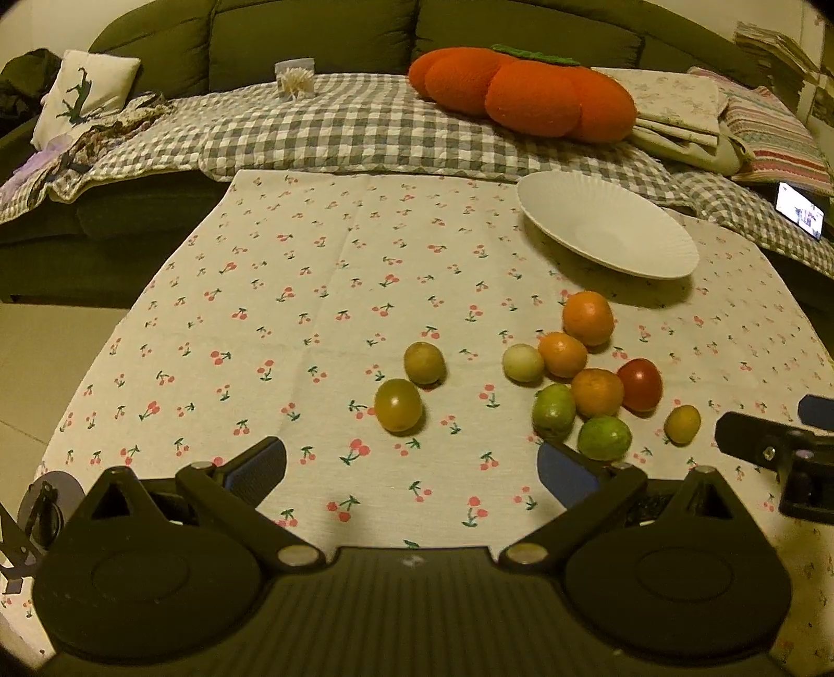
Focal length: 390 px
(1) Exceeds 2 inches in width: the small round yellow-green fruit at (424, 363)?
Solution: Nope
(2) What's the range from the camera to the white ribbed plate?
Solution: Around 15.9 inches
